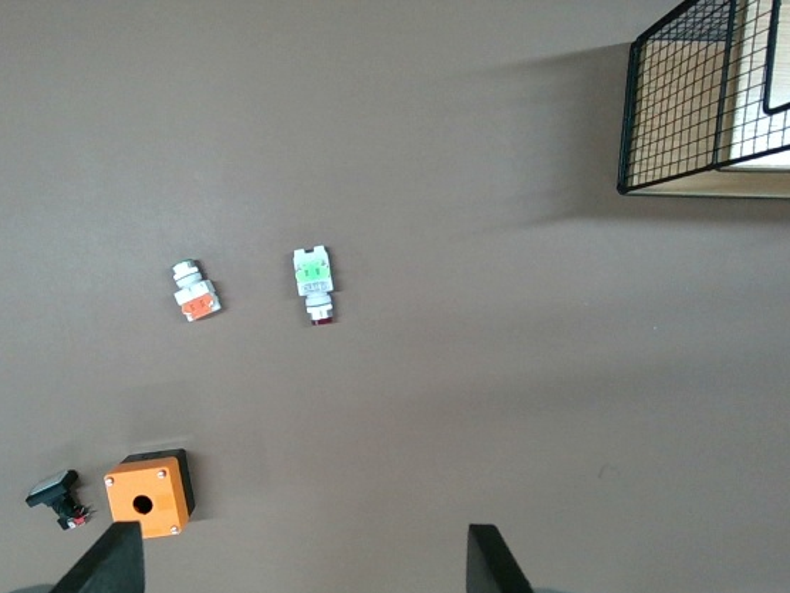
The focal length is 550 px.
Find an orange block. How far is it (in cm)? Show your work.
Position in the image: (151, 491)
Endpoints: (110, 501), (191, 489)
Apparent size = sqrt((191 - 110)^2 + (501 - 489)^2) = 82 px
Actual size ≈ 8.8 cm
Distance = focal length * actual size / apparent size = 550 * 8.8 / 82 = 59.0 cm
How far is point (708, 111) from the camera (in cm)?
46.5
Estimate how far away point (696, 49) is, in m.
0.496
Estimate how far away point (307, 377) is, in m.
0.635
